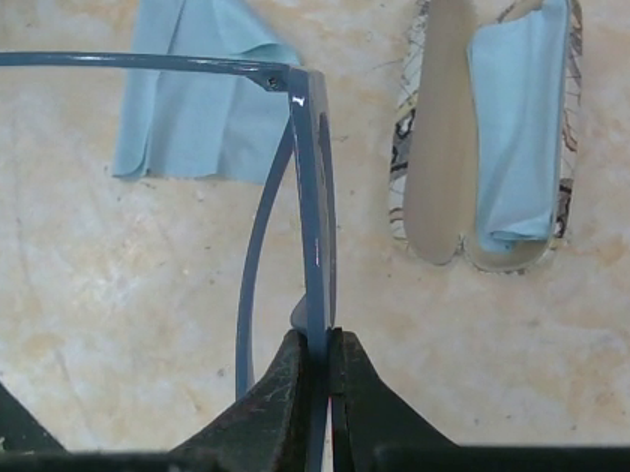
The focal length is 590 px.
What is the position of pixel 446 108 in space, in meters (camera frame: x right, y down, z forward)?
(0.070, -0.068, 0.313)

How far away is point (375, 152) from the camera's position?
34.3 centimetres

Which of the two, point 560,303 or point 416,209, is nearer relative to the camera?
point 416,209

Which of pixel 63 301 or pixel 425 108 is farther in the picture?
pixel 63 301

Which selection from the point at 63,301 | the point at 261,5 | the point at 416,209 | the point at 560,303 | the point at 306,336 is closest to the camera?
the point at 306,336

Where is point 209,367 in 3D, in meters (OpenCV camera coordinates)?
(-0.057, 0.072, 0.320)

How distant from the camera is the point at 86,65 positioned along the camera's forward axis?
1.219 ft

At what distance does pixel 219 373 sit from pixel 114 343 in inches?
2.43

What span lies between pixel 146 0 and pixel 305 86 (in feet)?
1.011

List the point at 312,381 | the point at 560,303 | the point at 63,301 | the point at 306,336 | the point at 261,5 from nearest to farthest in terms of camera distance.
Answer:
the point at 312,381 < the point at 306,336 < the point at 560,303 < the point at 63,301 < the point at 261,5

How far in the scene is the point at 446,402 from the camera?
30.4 centimetres

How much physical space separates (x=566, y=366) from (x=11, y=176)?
336 mm

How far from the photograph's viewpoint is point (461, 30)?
0.335 meters

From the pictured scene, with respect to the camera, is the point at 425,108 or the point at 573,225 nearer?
the point at 425,108

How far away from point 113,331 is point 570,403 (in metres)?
0.251

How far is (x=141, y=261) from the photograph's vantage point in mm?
338

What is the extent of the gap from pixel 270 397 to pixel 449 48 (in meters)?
0.270

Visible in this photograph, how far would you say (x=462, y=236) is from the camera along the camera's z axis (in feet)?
1.048

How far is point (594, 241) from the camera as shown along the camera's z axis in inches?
12.54

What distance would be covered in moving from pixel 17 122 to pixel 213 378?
0.654 ft

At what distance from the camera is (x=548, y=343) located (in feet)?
1.007

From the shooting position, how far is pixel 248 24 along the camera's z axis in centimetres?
35.7

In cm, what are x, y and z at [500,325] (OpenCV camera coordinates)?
(10.0, 4.9, 31.2)
